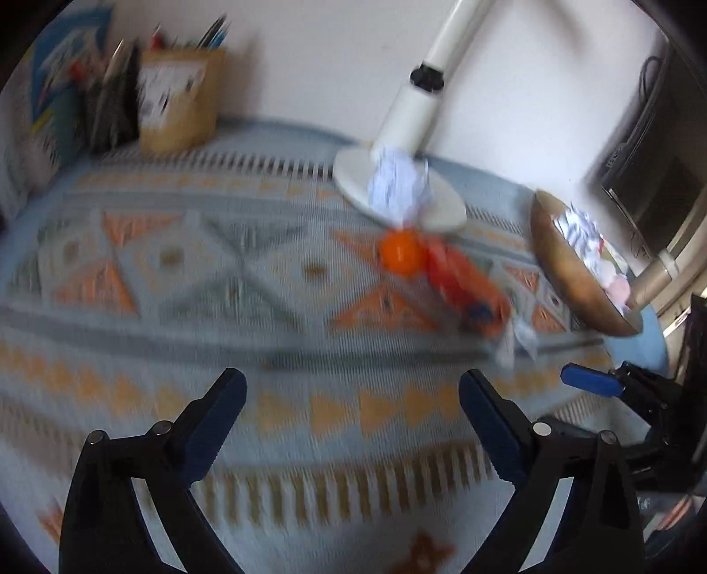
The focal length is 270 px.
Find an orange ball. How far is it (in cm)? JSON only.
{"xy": [400, 258], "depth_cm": 19.7}
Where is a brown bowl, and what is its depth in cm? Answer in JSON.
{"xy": [570, 278], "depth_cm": 23.6}
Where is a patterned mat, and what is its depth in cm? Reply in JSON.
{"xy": [186, 309], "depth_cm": 13.9}
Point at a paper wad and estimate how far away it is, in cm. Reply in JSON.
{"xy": [398, 188], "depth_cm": 20.3}
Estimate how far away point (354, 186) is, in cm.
24.3
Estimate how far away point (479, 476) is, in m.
0.13
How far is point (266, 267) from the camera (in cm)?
17.5
